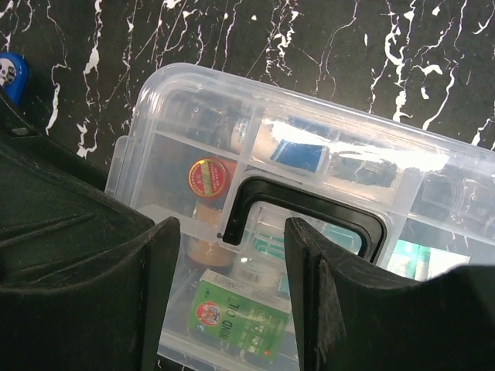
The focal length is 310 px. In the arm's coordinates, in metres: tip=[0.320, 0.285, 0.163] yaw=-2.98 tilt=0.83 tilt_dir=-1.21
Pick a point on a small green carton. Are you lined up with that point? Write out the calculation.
Small green carton: at (243, 316)
Going straight down, the gripper lands at: (236, 218)
Offset right in the picture ≈ 0.002 m
Offset up in the picture ≈ -0.058 m
Picture right, in the arm's axes = (cos(yaw), sin(yaw)) = (cos(-2.98), sin(-2.98)) = (-0.987, -0.161)
Picture up, in the arm's axes = (-sin(yaw), cos(yaw)) = (0.161, -0.987)
Move = offset right · picture right + offset up · picture up = 0.002 · (-0.987, -0.161) + (-0.058) · (0.161, -0.987) = (-0.011, 0.057) m
Goal = tip + move = (0.320, 0.285) + (-0.011, 0.057) = (0.309, 0.342) m
Length of the move = √((-0.011)² + 0.057²) = 0.058 m
Lined up (within 0.02 m)? 0.058 ≥ 0.02, so no
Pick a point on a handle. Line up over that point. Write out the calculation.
Handle: at (257, 188)
Going straight down, the gripper lands at: (236, 218)
Offset right in the picture ≈ 0.010 m
Offset up in the picture ≈ 0.017 m
Picture right, in the arm's axes = (cos(yaw), sin(yaw)) = (cos(-2.98), sin(-2.98)) = (-0.987, -0.161)
Picture up, in the arm's axes = (-sin(yaw), cos(yaw)) = (0.161, -0.987)
Move = offset right · picture right + offset up · picture up = 0.010 · (-0.987, -0.161) + 0.017 · (0.161, -0.987) = (-0.007, -0.018) m
Goal = tip + move = (0.320, 0.285) + (-0.007, -0.018) = (0.313, 0.267) m
Length of the move = √((-0.007)² + (-0.018)²) = 0.019 m
Lined up already (within 0.02 m)? 0.019 < 0.02, so yes
